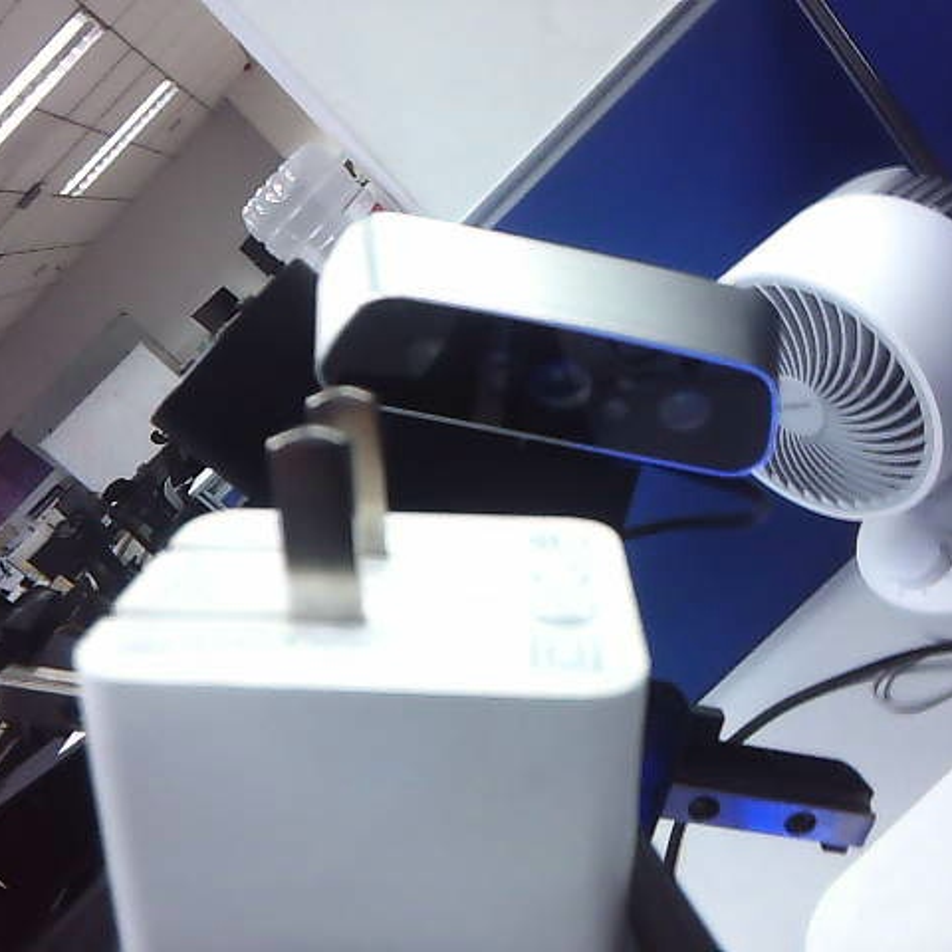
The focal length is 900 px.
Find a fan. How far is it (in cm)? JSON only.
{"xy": [939, 338], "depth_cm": 49.1}
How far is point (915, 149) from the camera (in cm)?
68.7
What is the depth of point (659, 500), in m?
0.72
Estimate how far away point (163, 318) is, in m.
6.02
